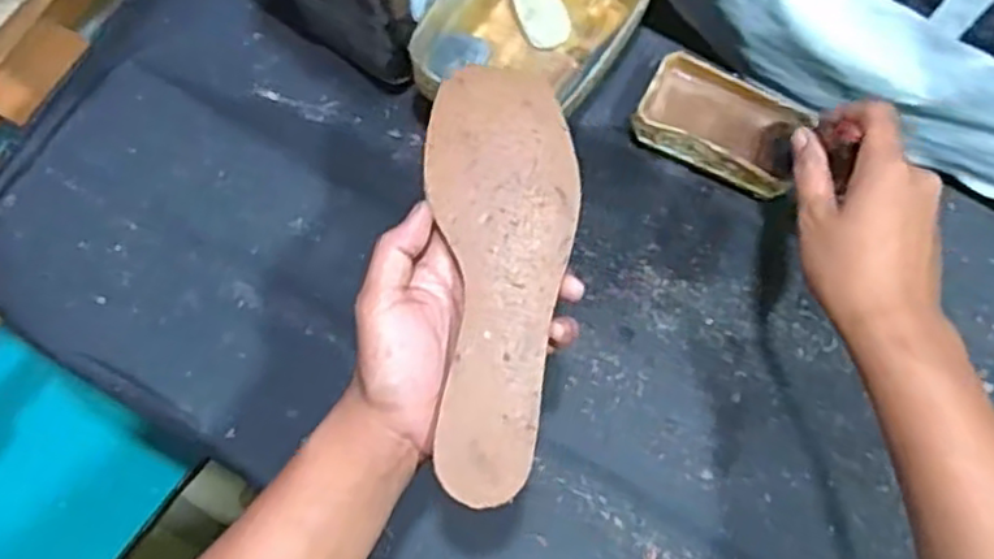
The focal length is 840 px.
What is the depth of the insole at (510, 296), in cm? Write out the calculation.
Opposite edges: (502, 67), (502, 504)
Actual span ≈ 23.4 cm
Span in the image = 504 − 67 = 437 px
Distance from the camera = focal length × actual span ÷ span in the image = 840 × 23.4 ÷ 437 = 45.0 cm
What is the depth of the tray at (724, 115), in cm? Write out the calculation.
Opposite edges: (634, 110), (792, 184)
Actual span ≈ 13.1 cm
Span in the image = √((792 − 634)² + (184 − 110)²) = 174 px
Distance from the camera = focal length × actual span ÷ span in the image = 840 × 13.1 ÷ 174 = 63.2 cm
